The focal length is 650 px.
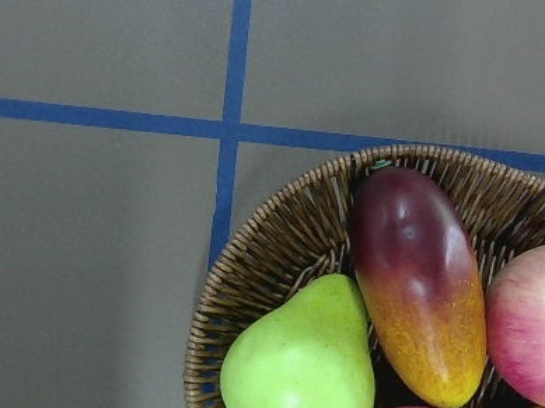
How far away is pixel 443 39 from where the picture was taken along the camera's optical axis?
0.378m

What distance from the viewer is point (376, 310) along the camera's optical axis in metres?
0.310

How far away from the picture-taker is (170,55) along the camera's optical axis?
36.7cm

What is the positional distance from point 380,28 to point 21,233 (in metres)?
0.232

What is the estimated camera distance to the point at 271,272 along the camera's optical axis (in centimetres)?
34.8

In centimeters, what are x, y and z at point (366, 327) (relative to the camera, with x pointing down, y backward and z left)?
(6.4, -33.1, -4.9)

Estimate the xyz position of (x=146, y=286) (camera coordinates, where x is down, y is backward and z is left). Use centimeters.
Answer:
(4.6, -36.1, 7.0)

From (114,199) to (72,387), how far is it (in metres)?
0.106

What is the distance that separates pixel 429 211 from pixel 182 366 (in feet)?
0.533

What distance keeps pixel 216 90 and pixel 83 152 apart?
0.267 feet

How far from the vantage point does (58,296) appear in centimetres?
35.7

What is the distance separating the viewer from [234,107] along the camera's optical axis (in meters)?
0.369

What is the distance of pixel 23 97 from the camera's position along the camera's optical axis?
361mm

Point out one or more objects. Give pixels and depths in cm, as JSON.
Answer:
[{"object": "red-and-orange mango", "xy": [421, 285], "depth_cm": 29.6}, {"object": "green pear", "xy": [301, 369], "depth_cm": 29.5}]

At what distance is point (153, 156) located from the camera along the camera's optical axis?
1.195 feet
